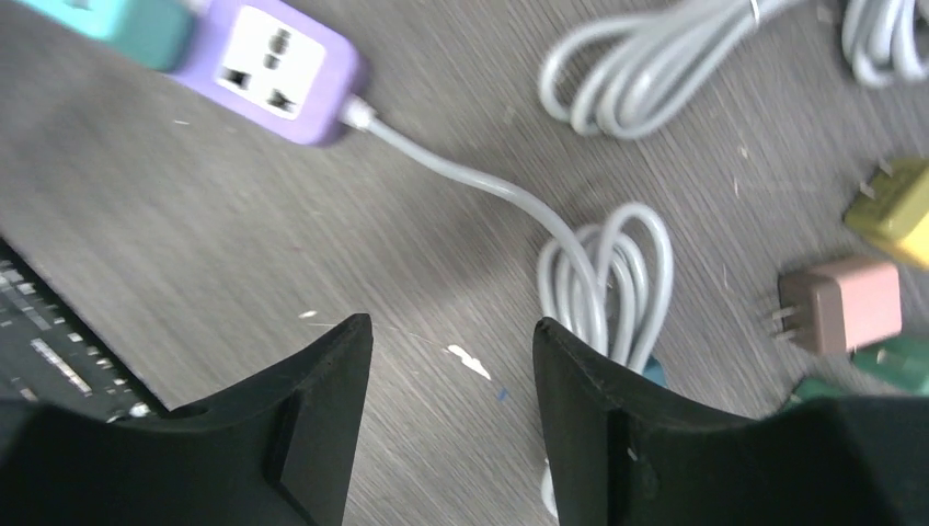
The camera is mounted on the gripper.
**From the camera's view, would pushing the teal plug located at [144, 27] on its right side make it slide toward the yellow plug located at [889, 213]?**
no

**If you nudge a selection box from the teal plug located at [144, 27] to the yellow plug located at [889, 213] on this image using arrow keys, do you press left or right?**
right

